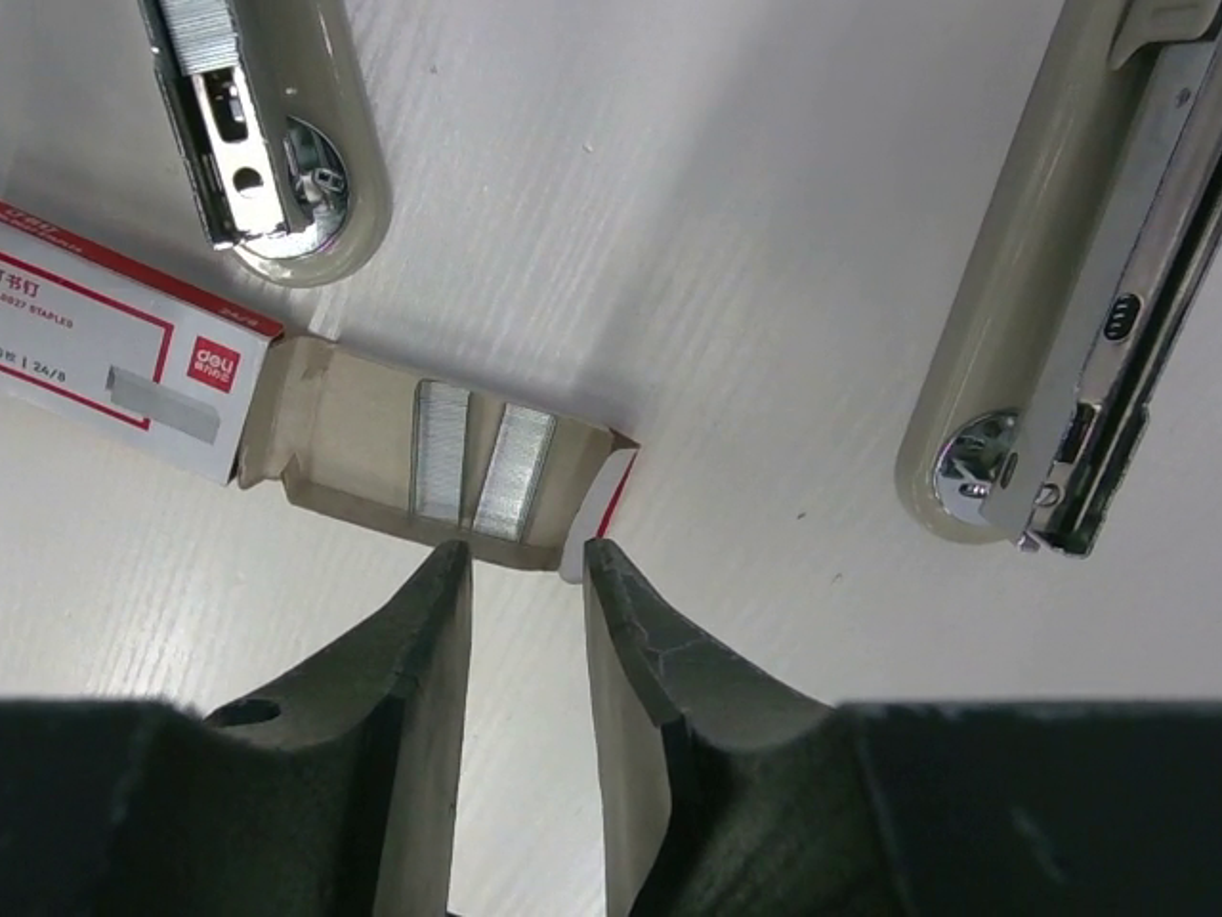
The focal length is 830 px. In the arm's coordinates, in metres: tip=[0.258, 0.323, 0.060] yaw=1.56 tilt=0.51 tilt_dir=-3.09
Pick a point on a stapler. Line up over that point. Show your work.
Stapler: pixel (1165, 81)
Going straight down, the gripper lands at: (534, 463)
Error right in the picture: about 0.110 m
Error up in the picture: about 0.080 m
Picture right, in the arm's axes = (cos(yaw), sin(yaw)) = (cos(1.56), sin(1.56)) = (0.011, 1.000)
Picture up, in the arm's axes = (-sin(yaw), cos(yaw)) = (-1.000, 0.011)
Move = error right * picture right + error up * picture up = 0.110 * (0.011, 1.000) + 0.080 * (-1.000, 0.011) = (-0.079, 0.111) m
New position = tip + move = (0.258, 0.323) + (-0.079, 0.111) = (0.179, 0.434) m
Distance to move = sqrt((-0.079)^2 + 0.111^2) = 0.136 m
Lined up before moving (within 0.02 m)? 0.136 >= 0.02, so no
